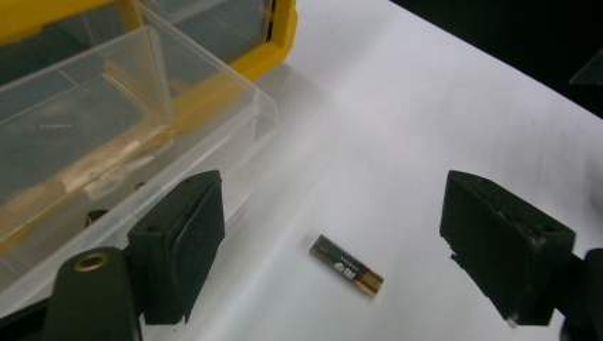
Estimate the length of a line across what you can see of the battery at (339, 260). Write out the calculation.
Physical size ~ 4.9 cm
Edge pixels: (314, 242), (379, 289)
Size in the image = sqrt((379 - 314)**2 + (289 - 242)**2) = 80 px
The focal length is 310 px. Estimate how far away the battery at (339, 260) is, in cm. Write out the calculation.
Depth = focal length * physical size / size in the image = 310 * 4.9 / 80 = 19.0 cm
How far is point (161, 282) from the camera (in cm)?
6.4
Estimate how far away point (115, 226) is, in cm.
9.0
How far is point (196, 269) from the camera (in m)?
0.075
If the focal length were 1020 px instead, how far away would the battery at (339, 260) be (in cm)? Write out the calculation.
Depth = focal length * physical size / size in the image = 1020 * 4.9 / 80 = 62.5 cm
